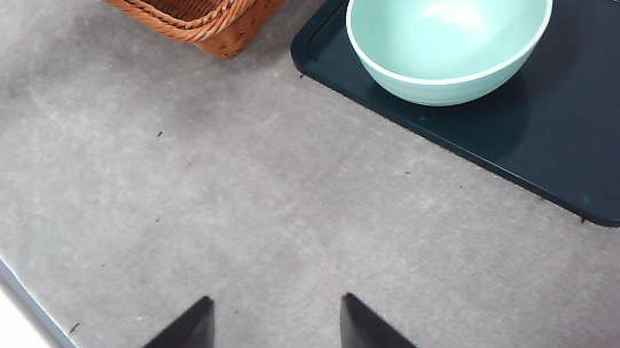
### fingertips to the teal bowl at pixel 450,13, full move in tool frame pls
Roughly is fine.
5 in right; 2 in up; 11 in forward.

